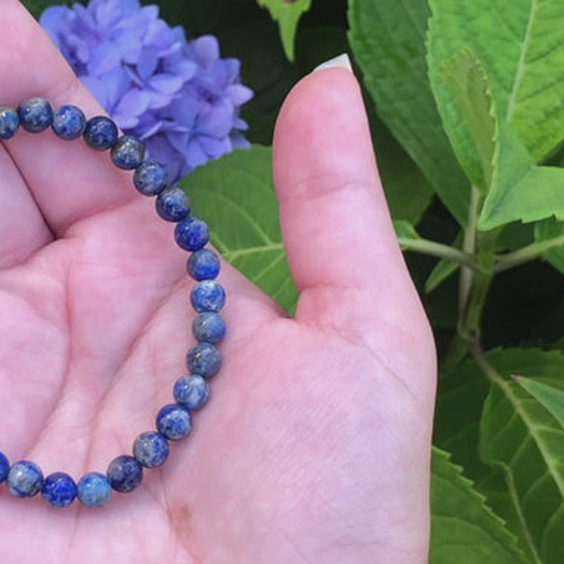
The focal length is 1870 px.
The distance from the spot at pixel column 451, row 496 to the blue hydrangea bloom @ column 154, row 78 is 4in.
The z-distance from the camera to the spot at pixel column 291, row 548 is 14in.
As far as I can tell, the blue hydrangea bloom @ column 154, row 78 is 16in from the camera.
Seen from the camera, the spot at pixel column 43, row 120 lies at a depth of 15in.
The spot at pixel column 205, row 383 has a depth from the camera of 14in.
The camera's distance to the spot at pixel column 451, row 496 comes out to 15in.
